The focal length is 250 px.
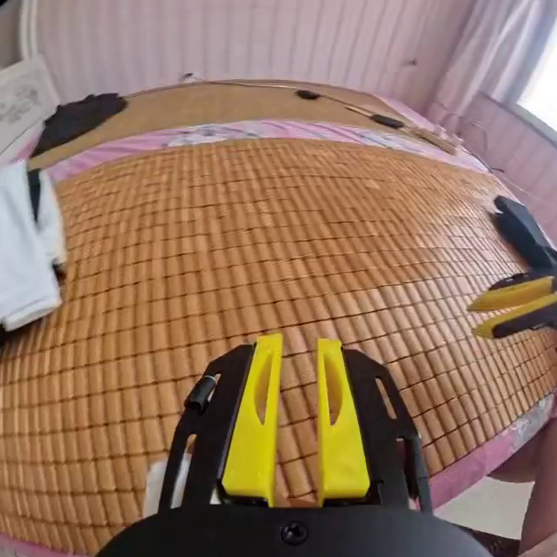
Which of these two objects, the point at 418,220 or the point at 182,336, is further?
the point at 418,220

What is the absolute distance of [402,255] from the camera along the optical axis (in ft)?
1.340

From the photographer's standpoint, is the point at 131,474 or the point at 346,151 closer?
the point at 131,474

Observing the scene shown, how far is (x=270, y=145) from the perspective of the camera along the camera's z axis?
0.631 metres

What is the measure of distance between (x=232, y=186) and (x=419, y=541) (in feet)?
1.748

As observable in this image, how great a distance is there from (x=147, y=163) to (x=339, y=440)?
0.683 meters

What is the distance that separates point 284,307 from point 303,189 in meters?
0.285

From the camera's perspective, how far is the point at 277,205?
17.94 inches

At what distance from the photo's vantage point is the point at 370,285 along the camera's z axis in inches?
13.89

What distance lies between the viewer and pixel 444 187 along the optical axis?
25.06 inches

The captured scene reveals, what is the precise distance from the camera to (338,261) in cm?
38.0

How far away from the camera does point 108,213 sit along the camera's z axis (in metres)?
0.428

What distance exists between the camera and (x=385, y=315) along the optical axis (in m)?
0.318

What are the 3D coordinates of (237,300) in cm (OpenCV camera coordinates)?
(-5.3, 2.8, 32.3)

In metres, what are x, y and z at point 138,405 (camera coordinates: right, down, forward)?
(-0.159, 0.129, 0.230)

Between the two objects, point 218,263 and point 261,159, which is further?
point 261,159

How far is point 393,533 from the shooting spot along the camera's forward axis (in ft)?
0.101

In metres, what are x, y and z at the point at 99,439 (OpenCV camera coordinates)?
(-0.206, 0.160, 0.200)

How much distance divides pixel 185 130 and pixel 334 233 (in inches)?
23.79

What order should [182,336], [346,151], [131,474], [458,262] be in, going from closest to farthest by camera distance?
[131,474]
[182,336]
[458,262]
[346,151]

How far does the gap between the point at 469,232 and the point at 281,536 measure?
0.685 meters

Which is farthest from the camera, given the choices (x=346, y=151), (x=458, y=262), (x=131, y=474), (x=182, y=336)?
(x=346, y=151)

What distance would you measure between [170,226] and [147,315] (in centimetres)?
17.0
